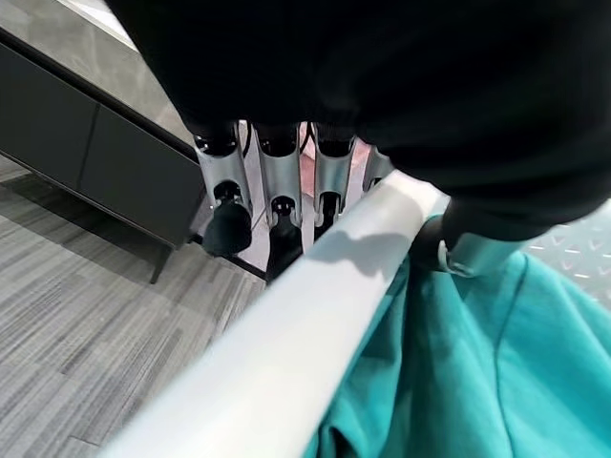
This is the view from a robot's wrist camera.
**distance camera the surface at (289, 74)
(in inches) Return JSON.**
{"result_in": 2.5}

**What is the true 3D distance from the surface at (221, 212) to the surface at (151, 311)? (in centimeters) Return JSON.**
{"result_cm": 105.8}

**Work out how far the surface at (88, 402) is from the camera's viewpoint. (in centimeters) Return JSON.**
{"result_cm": 74.6}

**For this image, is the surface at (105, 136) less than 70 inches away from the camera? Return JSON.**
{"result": true}

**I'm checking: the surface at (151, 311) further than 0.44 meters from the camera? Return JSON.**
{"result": true}

